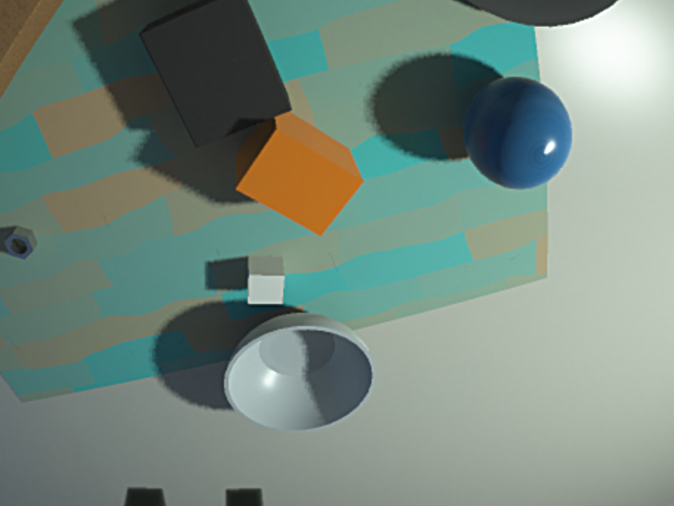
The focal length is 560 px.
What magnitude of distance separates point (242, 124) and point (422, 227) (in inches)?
5.99

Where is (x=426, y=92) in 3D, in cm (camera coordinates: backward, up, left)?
(-33.5, 9.8, -5.7)

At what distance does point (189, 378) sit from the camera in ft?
1.43

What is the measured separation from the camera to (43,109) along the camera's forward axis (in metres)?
0.30

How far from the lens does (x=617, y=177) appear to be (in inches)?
15.32

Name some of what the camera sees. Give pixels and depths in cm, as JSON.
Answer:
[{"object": "bowl", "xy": [300, 373], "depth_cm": 44.1}, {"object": "nut", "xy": [15, 247], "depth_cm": 34.2}, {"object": "box", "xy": [217, 65], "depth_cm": 27.6}, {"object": "block", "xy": [297, 171], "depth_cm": 29.9}, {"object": "ball", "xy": [518, 133], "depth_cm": 29.0}]

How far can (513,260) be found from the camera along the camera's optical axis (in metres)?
0.41

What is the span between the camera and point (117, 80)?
0.30 m

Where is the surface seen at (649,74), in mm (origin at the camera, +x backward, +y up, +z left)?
(-347, 125, -226)

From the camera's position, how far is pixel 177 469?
0.50 meters

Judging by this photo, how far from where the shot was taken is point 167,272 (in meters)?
0.38

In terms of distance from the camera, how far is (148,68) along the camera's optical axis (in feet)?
0.99
